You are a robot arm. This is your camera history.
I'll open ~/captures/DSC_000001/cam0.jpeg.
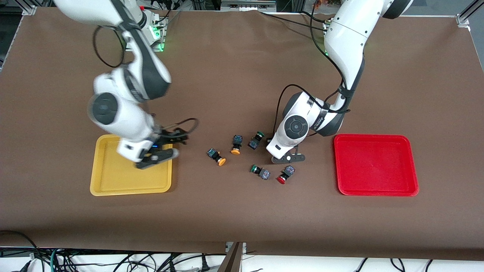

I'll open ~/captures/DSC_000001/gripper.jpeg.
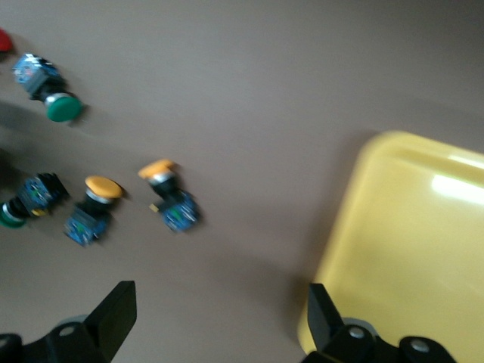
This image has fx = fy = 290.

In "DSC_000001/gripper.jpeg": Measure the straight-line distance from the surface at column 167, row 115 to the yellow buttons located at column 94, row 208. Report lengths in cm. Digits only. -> 13.6
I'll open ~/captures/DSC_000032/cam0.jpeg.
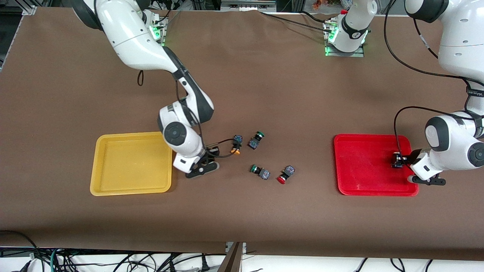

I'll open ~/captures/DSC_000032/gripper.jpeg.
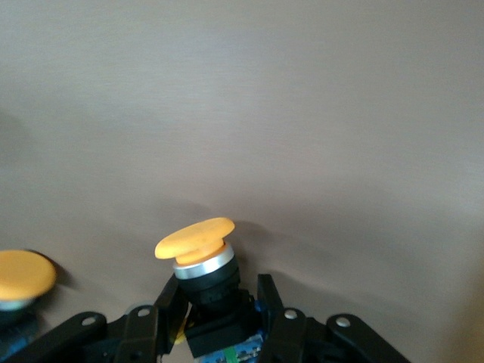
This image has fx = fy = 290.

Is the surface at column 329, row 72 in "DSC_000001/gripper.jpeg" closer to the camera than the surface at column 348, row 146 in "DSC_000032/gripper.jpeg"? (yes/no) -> No.
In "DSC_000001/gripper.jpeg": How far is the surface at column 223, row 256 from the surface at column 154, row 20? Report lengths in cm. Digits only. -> 28.8
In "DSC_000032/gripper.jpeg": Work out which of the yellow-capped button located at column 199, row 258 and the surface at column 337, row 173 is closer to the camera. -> yellow-capped button located at column 199, row 258
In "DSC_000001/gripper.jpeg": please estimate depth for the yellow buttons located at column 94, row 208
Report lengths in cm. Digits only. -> 33.7
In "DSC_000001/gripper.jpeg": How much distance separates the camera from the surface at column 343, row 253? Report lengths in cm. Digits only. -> 32.1
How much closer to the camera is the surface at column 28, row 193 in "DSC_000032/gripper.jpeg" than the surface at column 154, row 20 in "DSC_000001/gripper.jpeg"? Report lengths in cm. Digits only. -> 15.4
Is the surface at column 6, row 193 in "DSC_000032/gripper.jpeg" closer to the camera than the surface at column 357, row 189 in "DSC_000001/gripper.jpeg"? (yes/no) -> Yes.
